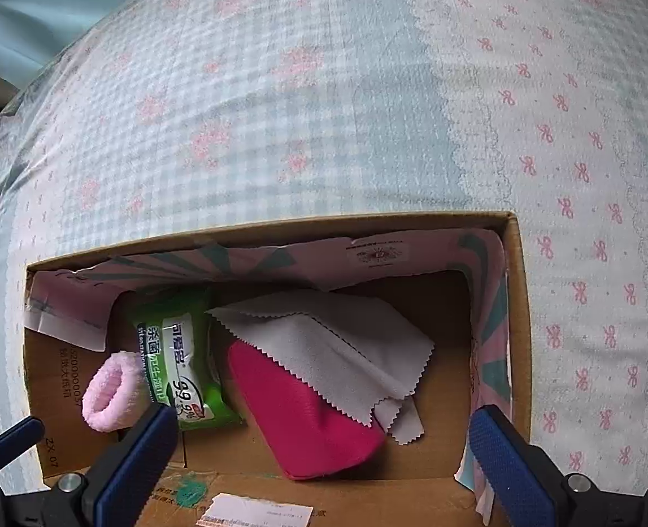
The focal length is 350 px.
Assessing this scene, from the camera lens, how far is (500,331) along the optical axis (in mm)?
135

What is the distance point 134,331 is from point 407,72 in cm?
31.5

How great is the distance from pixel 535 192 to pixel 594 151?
2.95 inches

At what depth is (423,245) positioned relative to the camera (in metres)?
0.158

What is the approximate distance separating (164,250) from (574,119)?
0.311 metres

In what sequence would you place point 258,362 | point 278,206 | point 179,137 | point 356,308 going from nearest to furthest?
point 258,362
point 356,308
point 278,206
point 179,137

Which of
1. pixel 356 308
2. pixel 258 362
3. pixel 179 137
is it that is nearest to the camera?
pixel 258 362

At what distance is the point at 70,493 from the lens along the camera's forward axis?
0.053m

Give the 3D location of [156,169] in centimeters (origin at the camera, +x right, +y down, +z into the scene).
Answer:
(-15.9, -9.5, 30.0)

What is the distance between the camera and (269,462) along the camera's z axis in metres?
0.222

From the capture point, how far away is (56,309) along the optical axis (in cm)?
21.4

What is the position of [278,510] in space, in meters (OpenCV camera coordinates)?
(-0.027, 0.143, 0.165)

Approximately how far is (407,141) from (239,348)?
0.186 m

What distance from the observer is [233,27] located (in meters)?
0.313

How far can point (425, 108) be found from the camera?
0.243m

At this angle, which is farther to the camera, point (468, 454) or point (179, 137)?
point (179, 137)

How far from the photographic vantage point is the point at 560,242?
20.3 centimetres

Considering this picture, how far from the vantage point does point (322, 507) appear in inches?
6.57

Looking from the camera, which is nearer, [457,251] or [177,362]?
[457,251]

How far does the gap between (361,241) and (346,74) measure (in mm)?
189

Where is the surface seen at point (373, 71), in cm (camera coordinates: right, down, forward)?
(4.1, -16.2, 25.7)

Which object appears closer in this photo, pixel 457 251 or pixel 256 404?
pixel 457 251

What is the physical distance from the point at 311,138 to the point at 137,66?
0.294 m
